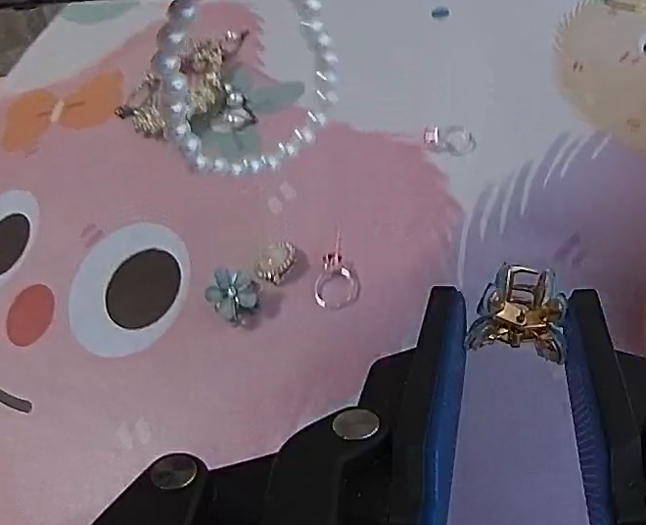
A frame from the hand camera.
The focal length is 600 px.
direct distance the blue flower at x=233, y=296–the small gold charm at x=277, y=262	25 millimetres
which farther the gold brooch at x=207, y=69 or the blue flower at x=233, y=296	the gold brooch
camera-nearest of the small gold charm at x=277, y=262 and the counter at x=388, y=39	the small gold charm
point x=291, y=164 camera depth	297 millimetres
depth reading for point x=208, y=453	229 millimetres
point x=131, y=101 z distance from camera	360 millimetres
